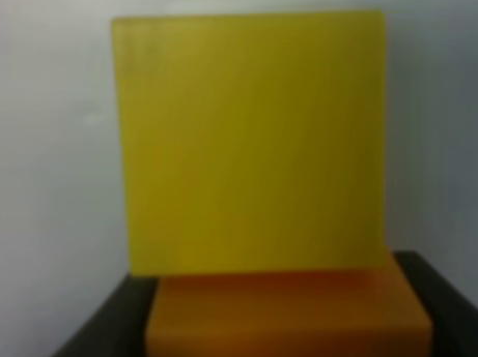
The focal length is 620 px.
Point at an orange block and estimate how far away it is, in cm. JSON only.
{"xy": [348, 323], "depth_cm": 9.5}
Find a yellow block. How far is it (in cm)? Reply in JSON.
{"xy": [252, 114], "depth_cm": 9.4}
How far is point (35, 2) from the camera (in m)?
0.129
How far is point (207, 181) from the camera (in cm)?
9.6
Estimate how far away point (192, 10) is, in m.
0.130
